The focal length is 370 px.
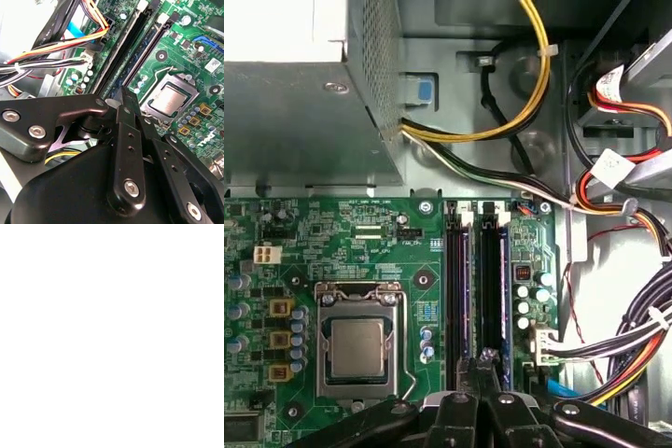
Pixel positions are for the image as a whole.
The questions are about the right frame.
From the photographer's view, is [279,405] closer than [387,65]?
No

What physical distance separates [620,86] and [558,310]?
0.13 meters

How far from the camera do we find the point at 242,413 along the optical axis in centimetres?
20.9

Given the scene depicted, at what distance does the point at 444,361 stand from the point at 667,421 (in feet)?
0.50

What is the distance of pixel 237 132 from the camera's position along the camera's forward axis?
132mm

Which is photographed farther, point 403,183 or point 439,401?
point 403,183

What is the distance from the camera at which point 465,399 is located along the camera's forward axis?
0.10 metres

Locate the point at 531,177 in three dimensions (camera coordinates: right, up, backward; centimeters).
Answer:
(5.0, 2.8, -22.3)

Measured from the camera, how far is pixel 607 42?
19.3 centimetres

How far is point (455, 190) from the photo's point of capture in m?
0.24

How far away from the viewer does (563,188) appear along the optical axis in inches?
9.32

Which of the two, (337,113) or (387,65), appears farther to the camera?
(387,65)

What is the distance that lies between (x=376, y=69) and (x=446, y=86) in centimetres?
12.6

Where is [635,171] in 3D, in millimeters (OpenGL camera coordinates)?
(79, 22, -155)

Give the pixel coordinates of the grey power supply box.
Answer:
[267, 112]

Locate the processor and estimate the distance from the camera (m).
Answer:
(356,347), 0.210 m

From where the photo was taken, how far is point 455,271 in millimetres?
219

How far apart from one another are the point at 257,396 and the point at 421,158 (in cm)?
17.0

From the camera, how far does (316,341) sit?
21.1 centimetres
